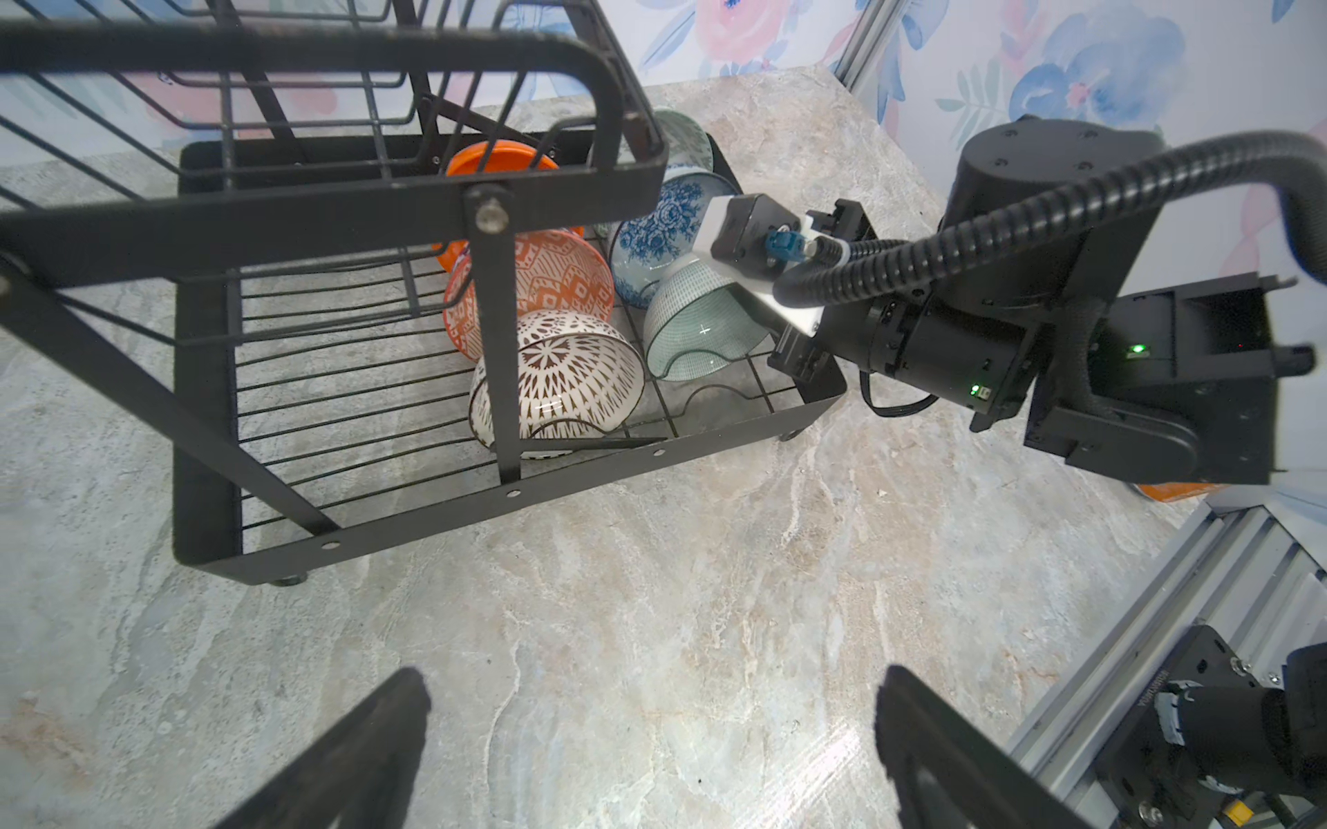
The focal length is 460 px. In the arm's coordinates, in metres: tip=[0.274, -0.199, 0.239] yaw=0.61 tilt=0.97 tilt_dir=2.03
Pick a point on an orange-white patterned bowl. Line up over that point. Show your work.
Orange-white patterned bowl: at (564, 278)
Spot straight below the gripper: (573, 690)
Error right in the image ≈ -0.028 m
Error up in the image ≈ 0.249 m
Image right, in the arm's axes = (cos(yaw), sin(yaw)) = (cos(0.61), sin(0.61)) = (0.820, 0.573)
Image up, in the arm's axes = (-sin(yaw), cos(yaw)) = (-0.573, 0.820)
Move = error right · image right + error up · image up = -0.028 · (0.820, 0.573) + 0.249 · (-0.573, 0.820) = (-0.166, 0.188) m
New position = tip + move = (0.274, -0.199) + (-0.166, 0.188) = (0.108, -0.011) m
Length of the move = √((-0.166)² + 0.188²) = 0.251 m
Lined up before the move (within 0.02 m)? 0.251 ≥ 0.02, so no
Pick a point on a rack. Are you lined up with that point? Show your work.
Rack: at (287, 222)
Spot straight below the gripper: (573, 690)
Error right in the image ≈ -0.089 m
Error up in the image ≈ 0.094 m
Image right, in the arm's axes = (cos(yaw), sin(yaw)) = (cos(0.61), sin(0.61)) = (0.820, 0.573)
Image up, in the arm's axes = (-sin(yaw), cos(yaw)) = (-0.573, 0.820)
Move = error right · image right + error up · image up = -0.089 · (0.820, 0.573) + 0.094 · (-0.573, 0.820) = (-0.127, 0.026) m
New position = tip + move = (0.274, -0.199) + (-0.127, 0.026) = (0.147, -0.173) m
Length of the move = √((-0.127)² + 0.026²) = 0.130 m
Lined up (within 0.02 m)? 0.130 ≥ 0.02, so no
